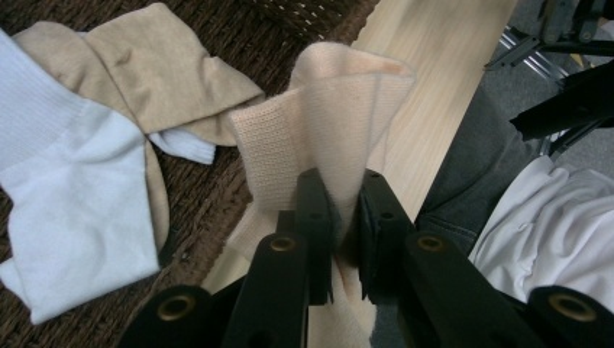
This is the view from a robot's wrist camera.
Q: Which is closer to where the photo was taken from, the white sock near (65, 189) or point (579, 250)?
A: the white sock near (65, 189)
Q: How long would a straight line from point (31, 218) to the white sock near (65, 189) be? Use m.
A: 0.025 meters
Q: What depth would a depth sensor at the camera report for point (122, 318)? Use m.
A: 0.219 meters
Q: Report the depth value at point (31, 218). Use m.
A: 0.194 meters
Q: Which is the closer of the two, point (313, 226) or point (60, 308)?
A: point (313, 226)
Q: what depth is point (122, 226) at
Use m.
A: 0.206 meters
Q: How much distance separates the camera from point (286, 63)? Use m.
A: 0.263 meters
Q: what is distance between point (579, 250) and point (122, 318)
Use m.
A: 0.416 meters
